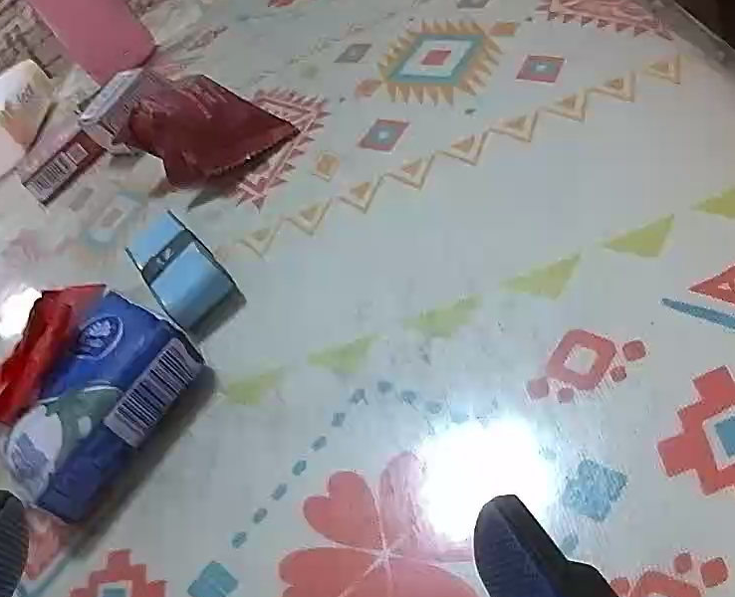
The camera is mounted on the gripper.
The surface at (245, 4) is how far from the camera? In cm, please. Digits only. 46.4
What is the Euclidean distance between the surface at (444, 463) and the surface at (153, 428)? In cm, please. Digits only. 9.5
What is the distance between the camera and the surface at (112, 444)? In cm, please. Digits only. 17.2
